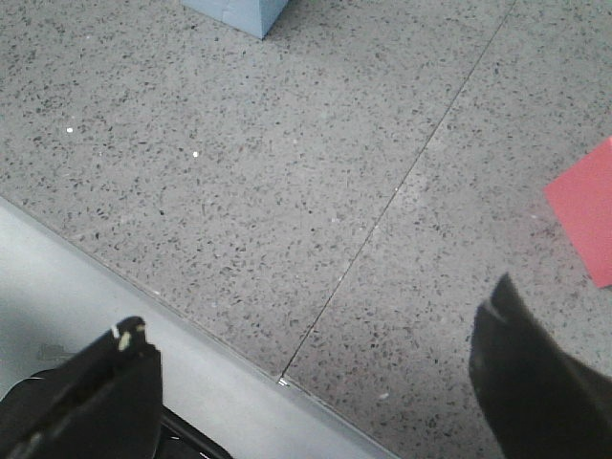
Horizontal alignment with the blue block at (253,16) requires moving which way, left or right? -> Left.
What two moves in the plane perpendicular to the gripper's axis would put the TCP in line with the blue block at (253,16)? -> 1.2 in left, then 3.4 in up.
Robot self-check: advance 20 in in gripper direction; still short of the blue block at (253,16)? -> No.
